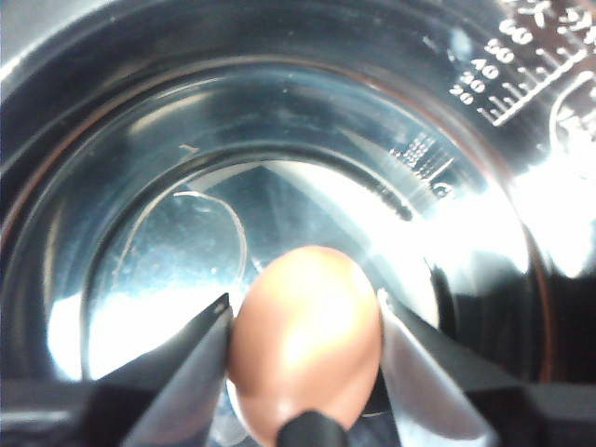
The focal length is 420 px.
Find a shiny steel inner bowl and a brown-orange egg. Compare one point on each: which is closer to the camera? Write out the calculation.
Shiny steel inner bowl: at (186, 233), depth ≈ 17.8 cm
Brown-orange egg: at (304, 344), depth ≈ 10.6 cm
Comparison: 10.6 < 17.8
Closer: brown-orange egg
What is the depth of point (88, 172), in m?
0.148
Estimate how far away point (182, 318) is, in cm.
17.5
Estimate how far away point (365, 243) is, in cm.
17.9
